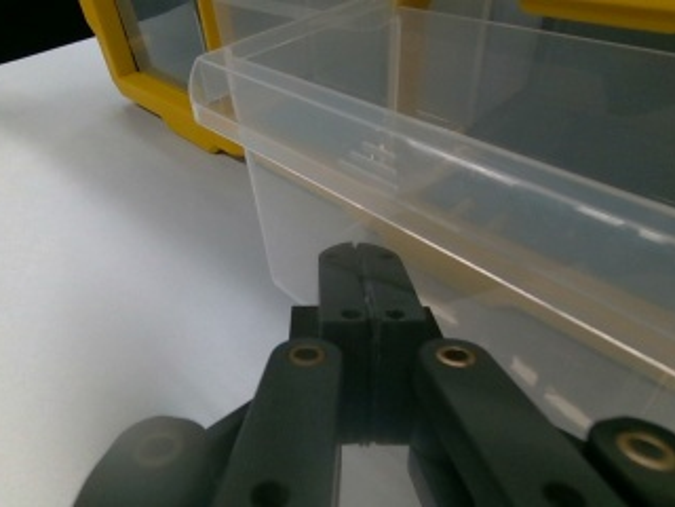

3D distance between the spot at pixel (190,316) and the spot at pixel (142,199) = 9.8 cm
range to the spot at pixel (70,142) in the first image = 30.7 cm
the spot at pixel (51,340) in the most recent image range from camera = 17.9 cm
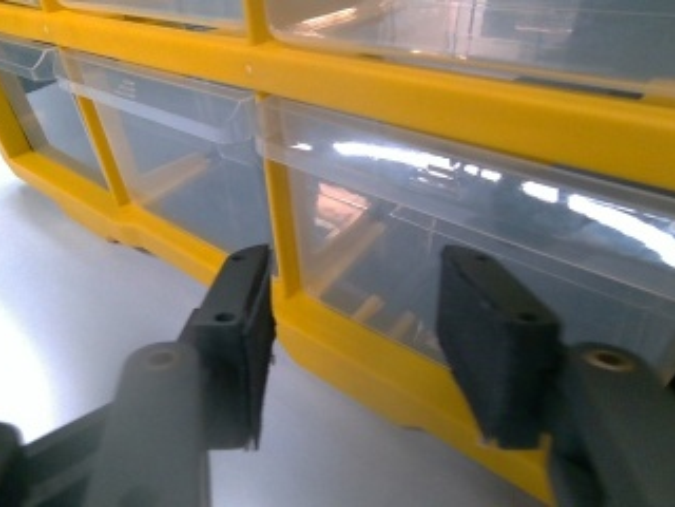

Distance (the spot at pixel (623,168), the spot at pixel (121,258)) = 23.7 cm
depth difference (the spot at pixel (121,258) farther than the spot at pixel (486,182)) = 14.7 cm
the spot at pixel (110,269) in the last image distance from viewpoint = 23.9 cm
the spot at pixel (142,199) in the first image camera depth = 25.1 cm
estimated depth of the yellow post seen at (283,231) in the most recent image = 16.4 cm
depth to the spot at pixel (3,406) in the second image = 17.4 cm
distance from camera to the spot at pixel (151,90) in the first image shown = 30.6 cm
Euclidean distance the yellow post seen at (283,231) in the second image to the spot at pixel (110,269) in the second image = 12.8 cm
